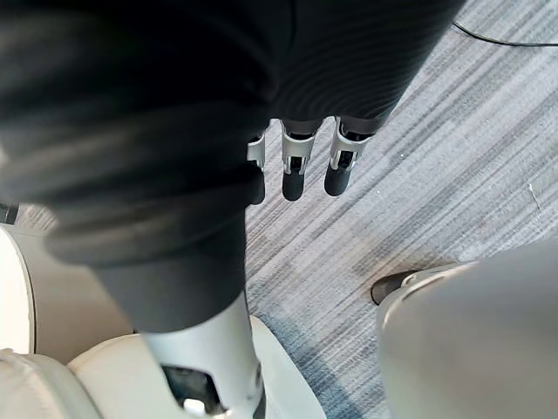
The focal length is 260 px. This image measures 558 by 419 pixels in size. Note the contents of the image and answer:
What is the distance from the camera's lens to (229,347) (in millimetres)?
78

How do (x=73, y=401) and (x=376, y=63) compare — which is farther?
(x=73, y=401)

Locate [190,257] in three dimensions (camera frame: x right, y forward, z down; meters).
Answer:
(-0.019, 0.062, 0.009)

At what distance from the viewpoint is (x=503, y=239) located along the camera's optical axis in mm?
485

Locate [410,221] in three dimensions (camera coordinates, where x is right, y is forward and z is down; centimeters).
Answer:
(27.5, 53.3, 0.1)

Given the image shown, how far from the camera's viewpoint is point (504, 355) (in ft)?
0.528

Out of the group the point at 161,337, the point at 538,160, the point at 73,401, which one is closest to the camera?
the point at 161,337

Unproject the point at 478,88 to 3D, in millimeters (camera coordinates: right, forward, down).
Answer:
(412, 530, -266)

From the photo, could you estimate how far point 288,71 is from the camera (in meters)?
0.068

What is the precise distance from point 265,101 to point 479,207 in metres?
0.591

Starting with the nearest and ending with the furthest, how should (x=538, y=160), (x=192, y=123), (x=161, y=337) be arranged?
(x=192, y=123), (x=161, y=337), (x=538, y=160)

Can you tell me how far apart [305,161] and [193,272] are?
12.0 cm

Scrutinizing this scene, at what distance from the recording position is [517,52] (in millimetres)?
515

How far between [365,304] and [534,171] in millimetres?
398

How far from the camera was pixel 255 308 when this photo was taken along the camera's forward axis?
606 millimetres

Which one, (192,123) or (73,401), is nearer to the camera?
(192,123)

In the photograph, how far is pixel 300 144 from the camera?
147mm

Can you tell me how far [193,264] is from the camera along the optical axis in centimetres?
6.3

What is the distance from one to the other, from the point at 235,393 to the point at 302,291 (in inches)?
20.18

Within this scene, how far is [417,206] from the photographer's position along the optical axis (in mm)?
534

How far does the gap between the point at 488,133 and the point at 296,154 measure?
0.557 m

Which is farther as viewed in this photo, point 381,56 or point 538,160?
point 538,160

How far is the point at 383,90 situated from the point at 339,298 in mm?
522
